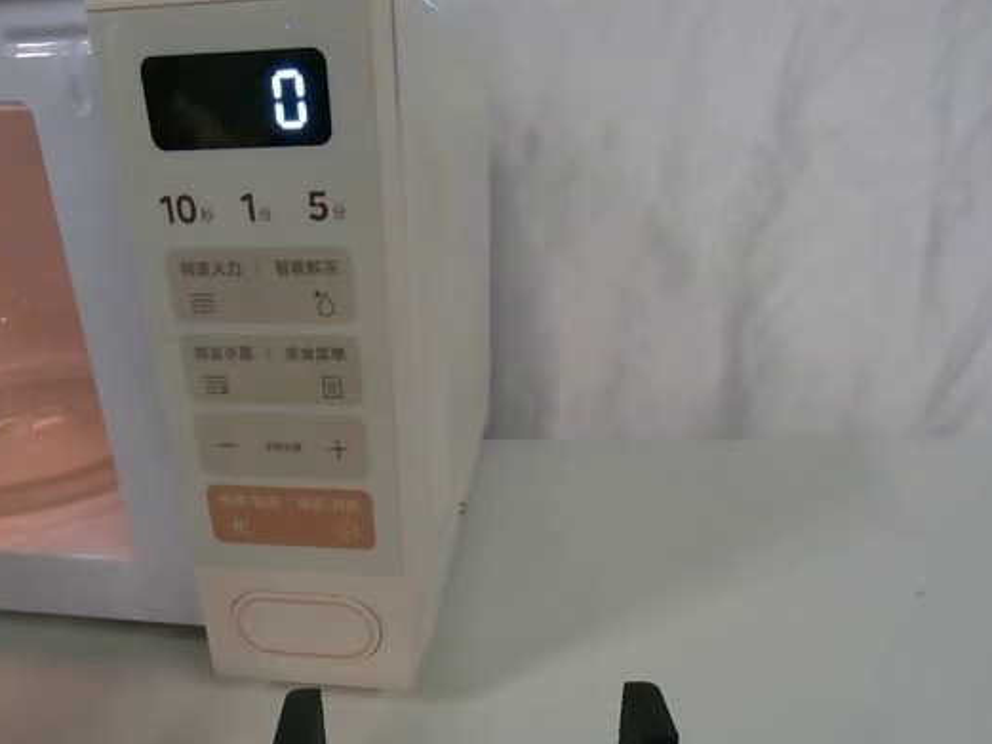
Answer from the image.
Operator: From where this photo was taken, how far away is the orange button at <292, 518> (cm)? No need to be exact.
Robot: Maybe 26 centimeters.
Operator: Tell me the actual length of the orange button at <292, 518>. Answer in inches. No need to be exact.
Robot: It measures roughly 2 inches.
